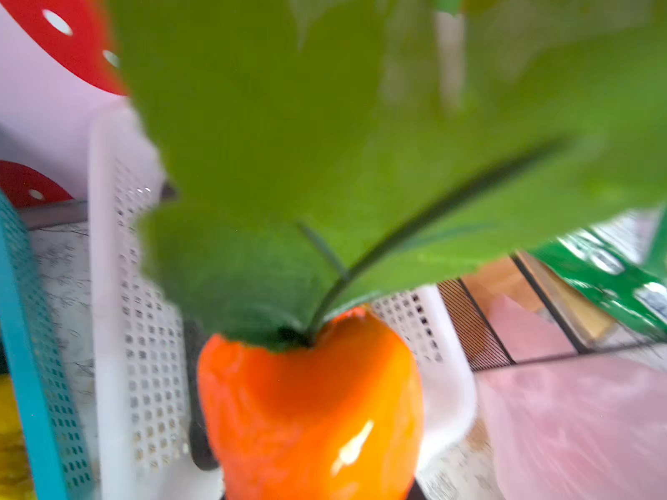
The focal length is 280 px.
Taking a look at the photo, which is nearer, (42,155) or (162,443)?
(162,443)

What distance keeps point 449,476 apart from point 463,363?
0.489ft

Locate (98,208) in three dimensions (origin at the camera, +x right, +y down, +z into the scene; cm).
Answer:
(-18.9, -3.1, 21.9)

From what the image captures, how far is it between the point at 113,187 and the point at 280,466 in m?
0.273

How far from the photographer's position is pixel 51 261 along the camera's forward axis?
0.291 meters

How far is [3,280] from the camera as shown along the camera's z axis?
0.187 meters

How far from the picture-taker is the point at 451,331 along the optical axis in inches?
9.51

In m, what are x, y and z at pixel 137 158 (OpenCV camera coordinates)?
(-0.201, -0.087, 0.283)

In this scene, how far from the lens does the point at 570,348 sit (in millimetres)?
208

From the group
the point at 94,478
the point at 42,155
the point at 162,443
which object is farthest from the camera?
the point at 42,155

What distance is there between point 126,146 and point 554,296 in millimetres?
389

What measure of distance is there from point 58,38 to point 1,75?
2.25 inches

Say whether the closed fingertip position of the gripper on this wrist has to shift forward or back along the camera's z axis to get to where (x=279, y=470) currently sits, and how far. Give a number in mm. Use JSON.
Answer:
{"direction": "back", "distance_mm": 33}

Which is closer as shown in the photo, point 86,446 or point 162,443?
point 162,443

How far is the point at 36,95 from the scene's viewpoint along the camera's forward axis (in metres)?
0.240

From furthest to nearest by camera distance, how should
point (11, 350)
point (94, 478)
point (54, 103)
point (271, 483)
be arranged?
point (54, 103)
point (94, 478)
point (11, 350)
point (271, 483)

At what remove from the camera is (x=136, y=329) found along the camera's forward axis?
0.219 meters

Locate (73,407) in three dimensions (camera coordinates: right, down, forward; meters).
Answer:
(-0.236, 0.134, 0.239)

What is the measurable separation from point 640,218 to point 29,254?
0.514 metres

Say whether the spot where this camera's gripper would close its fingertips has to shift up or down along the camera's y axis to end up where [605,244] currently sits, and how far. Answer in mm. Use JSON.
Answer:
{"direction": "up", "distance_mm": 58}

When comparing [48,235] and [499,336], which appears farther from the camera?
[48,235]

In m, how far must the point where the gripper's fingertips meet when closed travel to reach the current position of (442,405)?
0.182

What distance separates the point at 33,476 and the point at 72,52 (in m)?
0.291

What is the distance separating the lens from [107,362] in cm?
17.9

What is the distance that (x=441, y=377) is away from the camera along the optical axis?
0.243 metres

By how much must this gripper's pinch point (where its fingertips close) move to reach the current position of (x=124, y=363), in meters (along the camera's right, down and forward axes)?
(-0.145, 0.021, 0.100)

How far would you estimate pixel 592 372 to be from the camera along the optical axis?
0.657 ft
